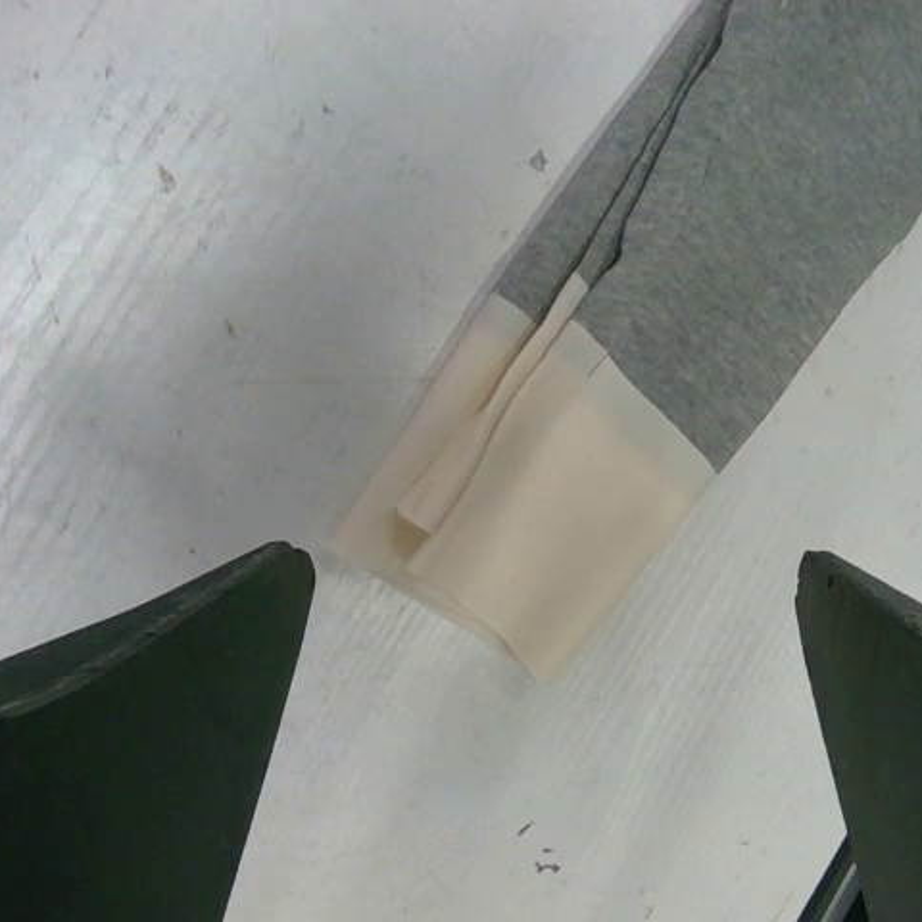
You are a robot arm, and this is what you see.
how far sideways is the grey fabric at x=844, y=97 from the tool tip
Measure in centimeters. Right 8.1 centimeters.
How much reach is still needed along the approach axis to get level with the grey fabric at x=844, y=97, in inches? 6.2 inches.
